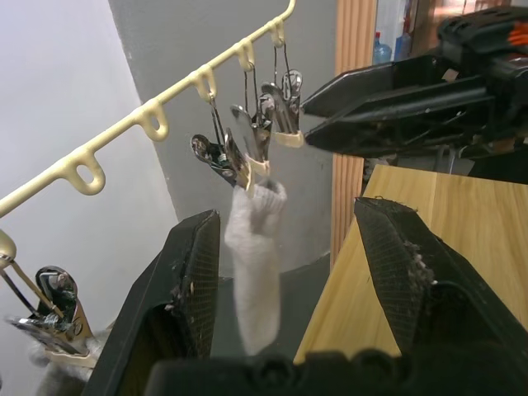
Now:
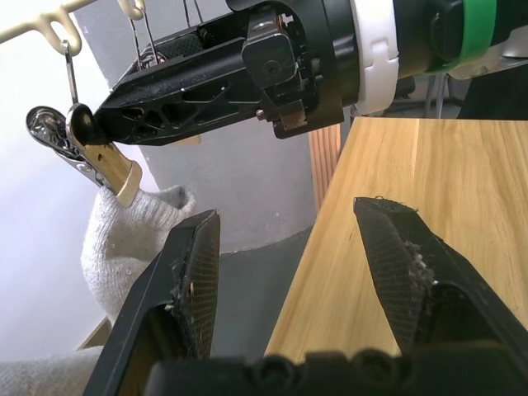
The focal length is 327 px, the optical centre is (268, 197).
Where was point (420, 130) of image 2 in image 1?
[437, 184]
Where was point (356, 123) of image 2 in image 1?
[378, 168]
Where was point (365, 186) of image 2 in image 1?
hidden
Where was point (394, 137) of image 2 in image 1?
[413, 188]
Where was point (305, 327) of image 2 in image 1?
hidden
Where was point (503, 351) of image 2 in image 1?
on the gripper
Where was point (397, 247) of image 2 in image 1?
on the gripper
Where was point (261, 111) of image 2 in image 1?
moved
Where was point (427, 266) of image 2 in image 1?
on the gripper
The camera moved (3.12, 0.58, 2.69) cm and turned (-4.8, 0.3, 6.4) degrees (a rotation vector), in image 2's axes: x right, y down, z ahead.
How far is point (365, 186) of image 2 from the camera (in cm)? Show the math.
Match in image 1: hidden, so can't triangulate
Depth by eye ≈ 39.5 cm
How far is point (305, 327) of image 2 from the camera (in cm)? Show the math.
Match in image 1: hidden, so can't triangulate
Depth by eye ≈ 28.1 cm
